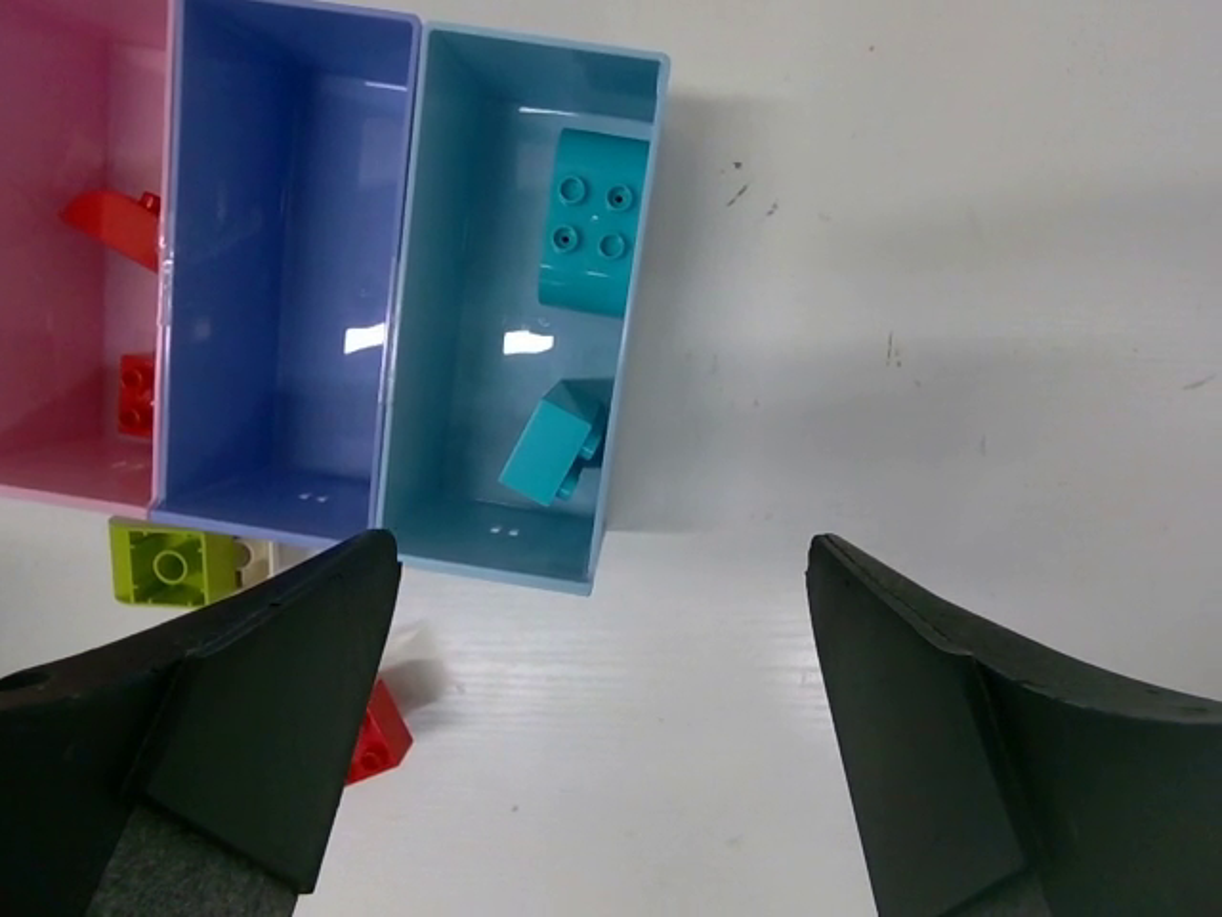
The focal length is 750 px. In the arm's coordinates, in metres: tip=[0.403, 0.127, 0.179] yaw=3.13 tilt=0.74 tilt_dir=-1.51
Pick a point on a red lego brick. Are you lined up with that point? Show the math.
Red lego brick: pixel (138, 371)
Going straight down, the gripper lands at: (642, 448)
Error right in the image ≈ -0.193 m
Error up in the image ≈ 0.032 m
Image right, in the arm's axes = (cos(yaw), sin(yaw)) = (cos(3.13), sin(3.13)) = (-1.000, 0.012)
Image up, in the arm's axes = (-sin(yaw), cos(yaw)) = (-0.012, -1.000)
Move = error right × image right + error up × image up = -0.193 × (-1.000, 0.012) + 0.032 × (-0.012, -1.000) = (0.193, -0.034) m
Target = tip + move = (0.403, 0.127) + (0.193, -0.034) = (0.596, 0.093) m
Distance to move = √(0.193² + (-0.034)²) = 0.196 m
Lined up (within 0.02 m)? 0.196 ≥ 0.02, so no
